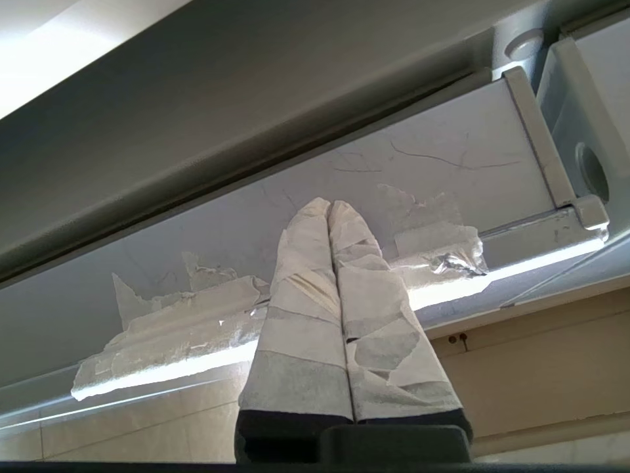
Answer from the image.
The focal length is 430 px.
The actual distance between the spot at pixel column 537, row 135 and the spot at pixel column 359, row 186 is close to 70 millimeters.
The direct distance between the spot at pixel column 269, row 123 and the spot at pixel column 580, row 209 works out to 125 millimeters.
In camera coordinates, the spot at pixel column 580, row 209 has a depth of 168 millimeters.
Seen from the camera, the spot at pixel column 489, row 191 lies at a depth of 178 millimeters.
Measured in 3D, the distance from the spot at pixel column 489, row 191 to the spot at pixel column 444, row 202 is 17 millimeters.
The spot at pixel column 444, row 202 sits 183 millimeters from the camera.
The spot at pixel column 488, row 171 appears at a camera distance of 177 millimeters.
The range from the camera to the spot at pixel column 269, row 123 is 185 millimeters.
